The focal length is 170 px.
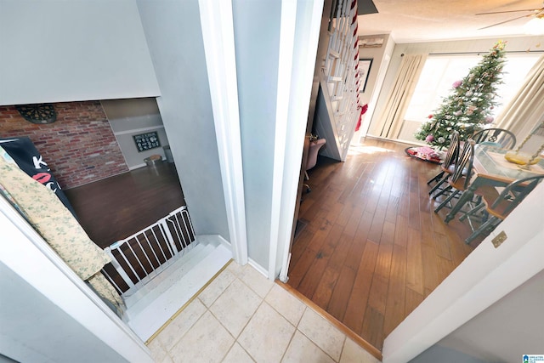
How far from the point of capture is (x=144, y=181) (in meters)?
3.79

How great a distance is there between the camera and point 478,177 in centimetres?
168

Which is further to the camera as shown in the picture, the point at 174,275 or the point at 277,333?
the point at 174,275

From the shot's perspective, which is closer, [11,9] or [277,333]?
[11,9]

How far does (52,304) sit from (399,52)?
21.7 ft

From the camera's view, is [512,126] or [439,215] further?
[512,126]

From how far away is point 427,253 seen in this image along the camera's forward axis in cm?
169

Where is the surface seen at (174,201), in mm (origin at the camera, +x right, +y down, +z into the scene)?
(-1805, 378, 3154)

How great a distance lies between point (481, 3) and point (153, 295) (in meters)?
4.80

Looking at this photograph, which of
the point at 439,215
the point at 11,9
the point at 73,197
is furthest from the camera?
the point at 73,197

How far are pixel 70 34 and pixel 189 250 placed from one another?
6.69 ft

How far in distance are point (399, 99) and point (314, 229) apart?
4.79 m

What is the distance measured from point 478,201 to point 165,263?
158 inches

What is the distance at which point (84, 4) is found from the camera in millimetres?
853

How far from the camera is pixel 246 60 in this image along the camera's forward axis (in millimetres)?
770

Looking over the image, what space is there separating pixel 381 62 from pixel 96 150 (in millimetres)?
6507

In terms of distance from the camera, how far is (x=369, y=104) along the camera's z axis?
14.0 ft

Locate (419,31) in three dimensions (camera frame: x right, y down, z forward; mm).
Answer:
(2908, -2966, 3354)

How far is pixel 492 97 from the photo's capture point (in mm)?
3217

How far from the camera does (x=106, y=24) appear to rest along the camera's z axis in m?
0.94

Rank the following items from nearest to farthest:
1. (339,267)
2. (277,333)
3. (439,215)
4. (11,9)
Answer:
1. (11,9)
2. (277,333)
3. (339,267)
4. (439,215)

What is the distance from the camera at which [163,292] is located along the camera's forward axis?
1287 mm

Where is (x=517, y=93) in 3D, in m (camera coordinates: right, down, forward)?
(5.05, -1.80, 3.50)
